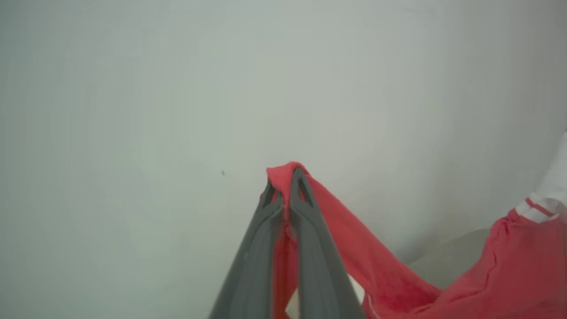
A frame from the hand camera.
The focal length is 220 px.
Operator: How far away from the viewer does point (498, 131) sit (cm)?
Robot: 70.7 centimetres
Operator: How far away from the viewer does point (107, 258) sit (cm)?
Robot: 33.4 centimetres
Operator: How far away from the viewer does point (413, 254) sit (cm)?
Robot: 66.5 centimetres
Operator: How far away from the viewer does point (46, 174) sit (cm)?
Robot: 27.7 centimetres
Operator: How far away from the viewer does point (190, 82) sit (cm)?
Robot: 31.9 centimetres
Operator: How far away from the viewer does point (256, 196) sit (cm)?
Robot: 40.8 centimetres
